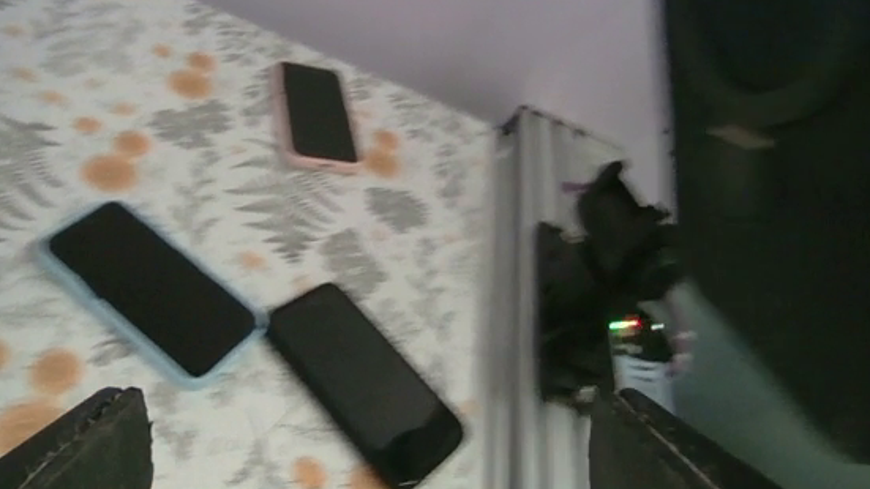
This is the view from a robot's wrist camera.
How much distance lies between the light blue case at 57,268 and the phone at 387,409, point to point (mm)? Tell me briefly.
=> Looks like 238 millimeters.
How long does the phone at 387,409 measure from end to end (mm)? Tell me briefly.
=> I'd guess 149 millimeters.
